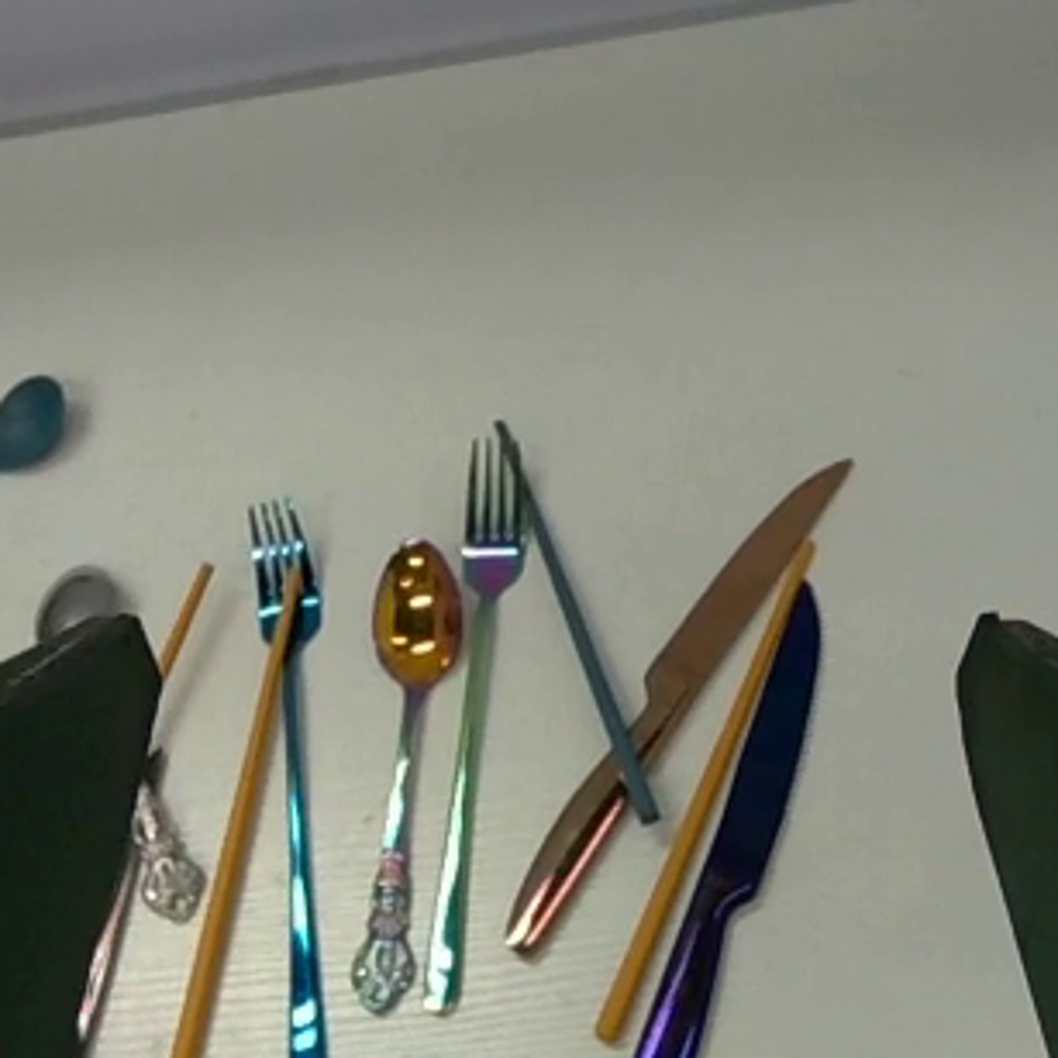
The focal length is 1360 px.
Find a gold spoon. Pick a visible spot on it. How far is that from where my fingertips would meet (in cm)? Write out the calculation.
Where the fingertips would meet: pixel (546, 647), depth ~ 14.9 cm
Gold spoon: pixel (415, 597), depth ~ 48.9 cm
Ahead = object depth - fingertip depth = 48.9 - 14.9 = 34.0 cm
Right of the fingertips ~ -4.7 cm
Down from the fingertips ~ 3.0 cm
Total distance = sqrt(ahead**2 + right**2 + down**2) = sqrt(34.0**2 + (-4.7)**2 + 3.0**2) = 34.5 cm
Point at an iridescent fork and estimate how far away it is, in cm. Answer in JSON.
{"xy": [494, 556], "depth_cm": 51.1}
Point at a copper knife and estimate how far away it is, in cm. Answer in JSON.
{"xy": [753, 566], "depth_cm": 49.1}
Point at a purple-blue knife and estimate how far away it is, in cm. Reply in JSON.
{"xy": [732, 877], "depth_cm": 42.6}
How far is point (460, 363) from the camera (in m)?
0.579
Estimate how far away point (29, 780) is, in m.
0.116
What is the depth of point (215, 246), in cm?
65.3
